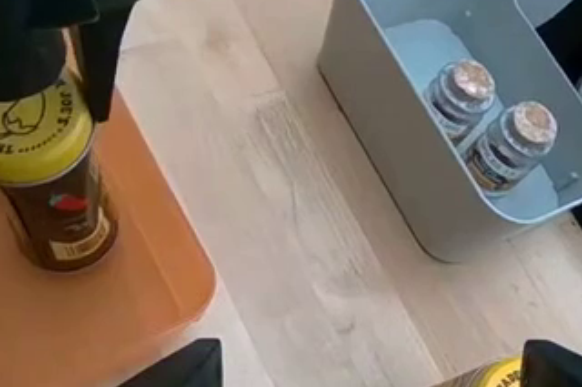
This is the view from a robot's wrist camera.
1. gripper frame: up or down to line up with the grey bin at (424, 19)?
up
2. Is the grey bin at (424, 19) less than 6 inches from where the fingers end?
nope
